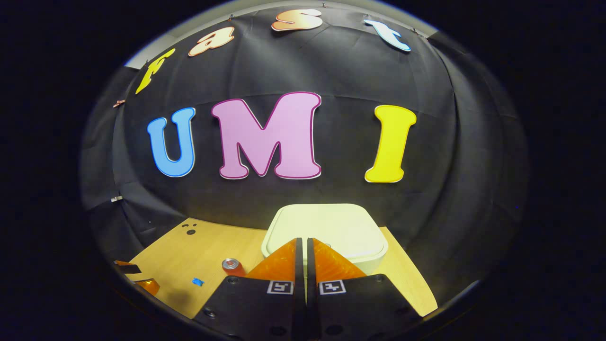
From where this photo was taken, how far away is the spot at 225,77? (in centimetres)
35.6 cm
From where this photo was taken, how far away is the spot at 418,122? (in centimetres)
37.4 cm
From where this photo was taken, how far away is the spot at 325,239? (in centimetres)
22.1 cm
